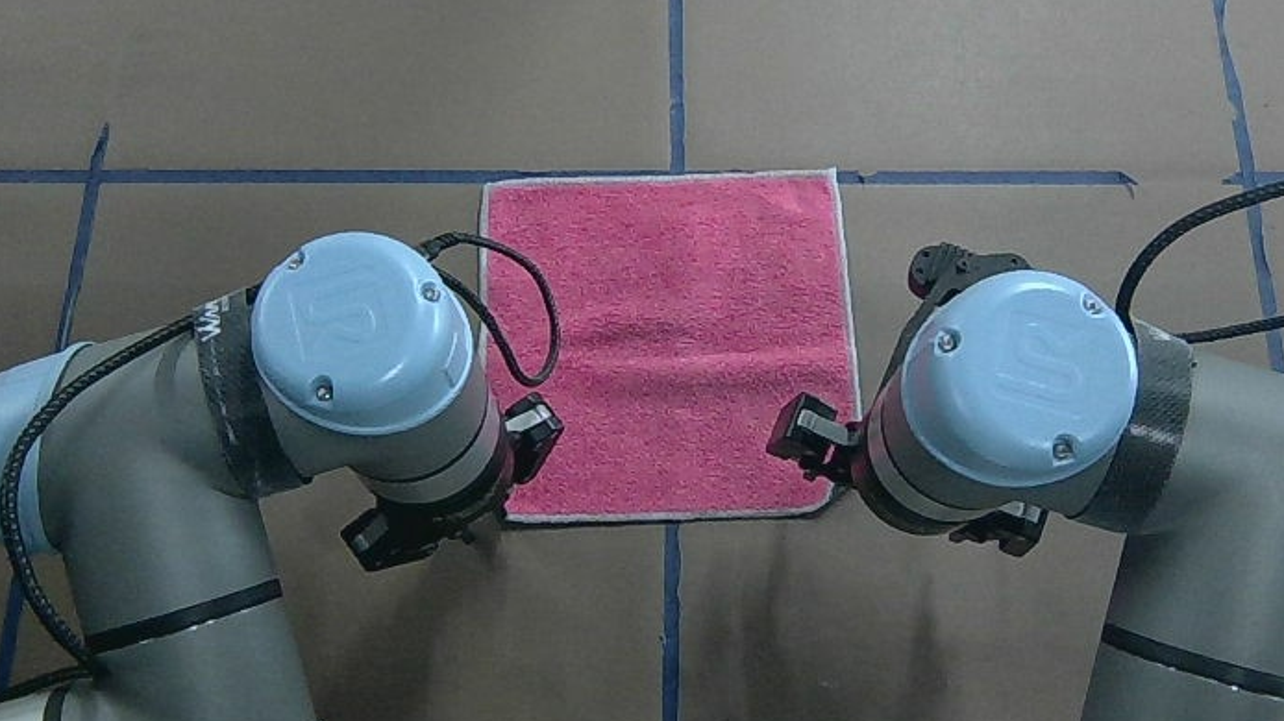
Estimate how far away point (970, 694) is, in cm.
77.9
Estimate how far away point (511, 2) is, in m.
0.95
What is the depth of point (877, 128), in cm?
91.0
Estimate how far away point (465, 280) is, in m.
0.87
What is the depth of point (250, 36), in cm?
93.5
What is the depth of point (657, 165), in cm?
89.9
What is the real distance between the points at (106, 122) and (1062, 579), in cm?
71.4
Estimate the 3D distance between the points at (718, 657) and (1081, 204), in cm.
39.6
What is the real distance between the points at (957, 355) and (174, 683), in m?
0.31
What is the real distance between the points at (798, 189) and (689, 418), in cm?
18.1
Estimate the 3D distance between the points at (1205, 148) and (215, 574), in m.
0.71
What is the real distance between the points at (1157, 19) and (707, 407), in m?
0.45
